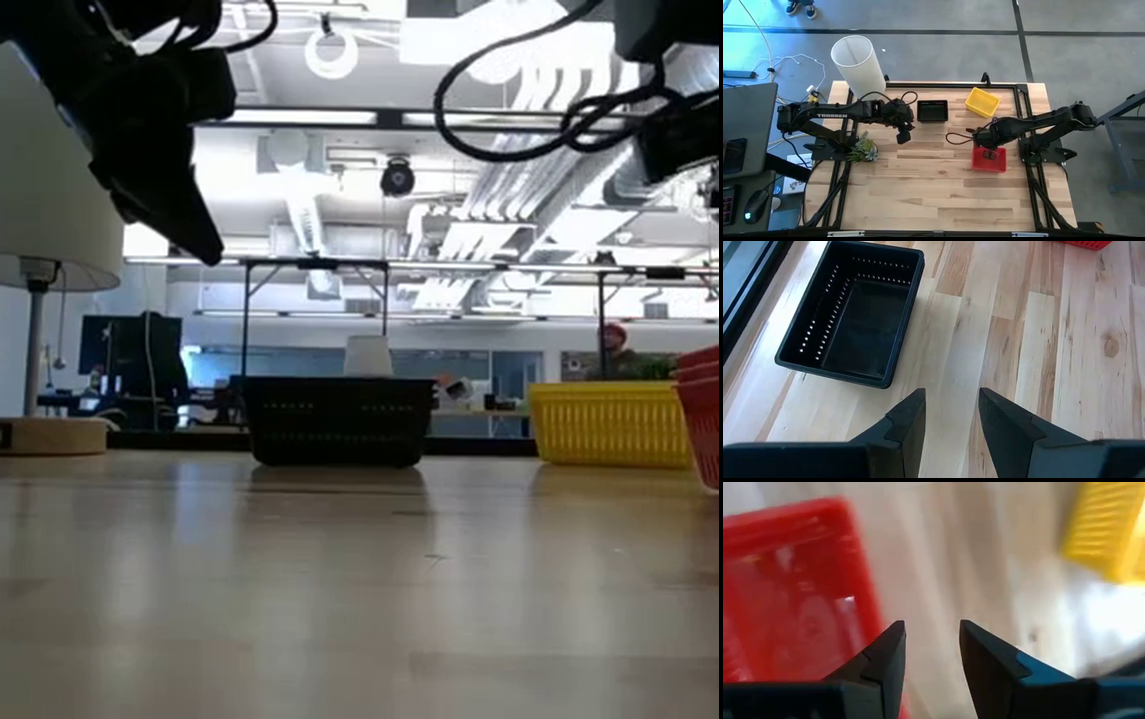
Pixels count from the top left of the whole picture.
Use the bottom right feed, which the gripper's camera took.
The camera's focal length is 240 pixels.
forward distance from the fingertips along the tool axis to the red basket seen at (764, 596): 6.9 cm.
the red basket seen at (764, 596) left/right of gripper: Left.
